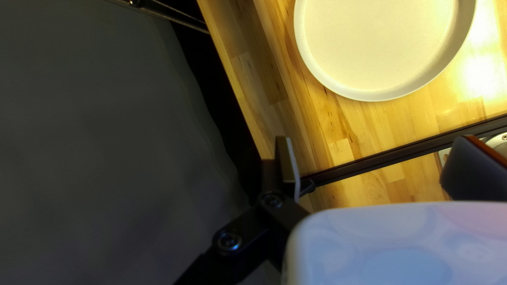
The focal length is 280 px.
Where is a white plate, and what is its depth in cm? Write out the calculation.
Position in the image: (379, 44)
Opposite edges: (299, 50), (458, 50)
Apparent span = 458 − 299 = 159 px
True span ≈ 22.5 cm
Depth = focal length × true span ÷ apparent span = 280 × 22.5 ÷ 159 = 39.6 cm
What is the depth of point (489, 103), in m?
0.438
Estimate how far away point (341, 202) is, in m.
0.519
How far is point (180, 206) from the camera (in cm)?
47.1
